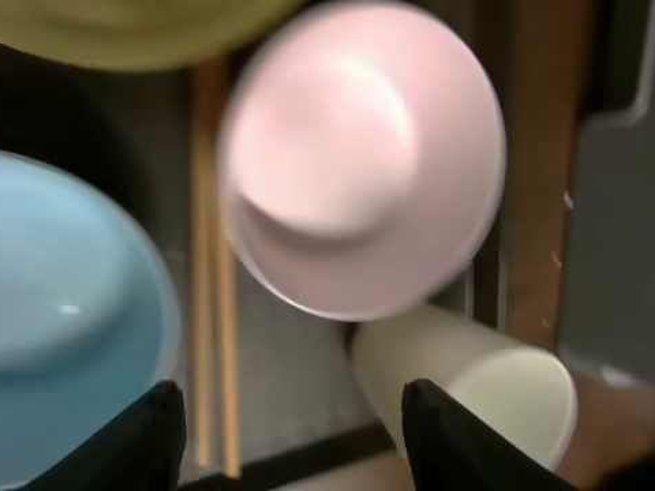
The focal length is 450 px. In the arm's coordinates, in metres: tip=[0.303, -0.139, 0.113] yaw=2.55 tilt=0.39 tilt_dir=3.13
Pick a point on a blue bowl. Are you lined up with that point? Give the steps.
Blue bowl: pixel (15, 322)
Going straight down, the gripper lands at: (204, 259)
Offset right in the image ≈ -0.079 m
Offset up in the image ≈ -0.022 m
Image right, in the arm's axes = (cos(yaw), sin(yaw)) = (cos(2.55), sin(2.55)) = (-0.830, 0.558)
Image up, in the arm's axes = (-sin(yaw), cos(yaw)) = (-0.558, -0.830)
Move = offset right × image right + offset up × image up = -0.079 × (-0.830, 0.558) + (-0.022) × (-0.558, -0.830) = (0.078, -0.026) m
New position = tip + move = (0.303, -0.139) + (0.078, -0.026) = (0.381, -0.165) m
Length of the move = √(0.078² + (-0.026)²) = 0.082 m
Lined up (within 0.02 m)? 0.082 ≥ 0.02, so no
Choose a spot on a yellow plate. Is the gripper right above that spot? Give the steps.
Yellow plate: pixel (112, 34)
Going straight down, the gripper lands at: (204, 259)
Offset right in the image ≈ -0.032 m
Offset up in the image ≈ 0.091 m
Image right, in the arm's axes = (cos(yaw), sin(yaw)) = (cos(2.55), sin(2.55)) = (-0.830, 0.558)
Image up, in the arm's axes = (-sin(yaw), cos(yaw)) = (-0.558, -0.830)
Move = offset right × image right + offset up × image up = -0.032 × (-0.830, 0.558) + 0.091 × (-0.558, -0.830) = (-0.024, -0.093) m
New position = tip + move = (0.303, -0.139) + (-0.024, -0.093) = (0.279, -0.232) m
Length of the move = √((-0.024)² + (-0.093)²) = 0.096 m
Lined up (within 0.02 m)? 0.096 ≥ 0.02, so no
